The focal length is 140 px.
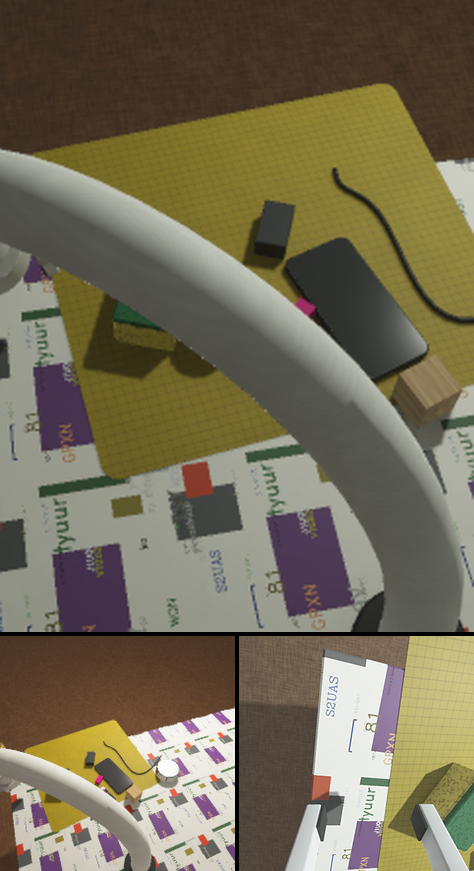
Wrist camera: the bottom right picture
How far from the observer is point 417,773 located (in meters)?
0.17

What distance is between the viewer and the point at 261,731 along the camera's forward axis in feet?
2.38

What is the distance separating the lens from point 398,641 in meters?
0.71

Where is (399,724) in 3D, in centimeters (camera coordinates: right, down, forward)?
(4.6, -3.0, 14.6)

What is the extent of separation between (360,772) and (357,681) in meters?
0.09

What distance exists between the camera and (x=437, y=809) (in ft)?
0.53

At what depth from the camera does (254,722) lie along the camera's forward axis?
27.85 inches

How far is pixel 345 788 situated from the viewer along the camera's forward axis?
158 millimetres

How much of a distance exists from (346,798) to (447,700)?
0.513 ft

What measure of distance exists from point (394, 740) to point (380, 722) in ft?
0.08

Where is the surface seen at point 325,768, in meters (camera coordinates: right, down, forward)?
(-0.034, 0.016, 0.147)

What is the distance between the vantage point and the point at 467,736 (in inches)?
6.47

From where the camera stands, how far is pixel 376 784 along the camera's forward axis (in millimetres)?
164

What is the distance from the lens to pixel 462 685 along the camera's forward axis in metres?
0.14

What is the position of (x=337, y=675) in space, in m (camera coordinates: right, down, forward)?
(-0.017, -0.070, 0.124)

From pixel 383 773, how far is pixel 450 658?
0.13 metres
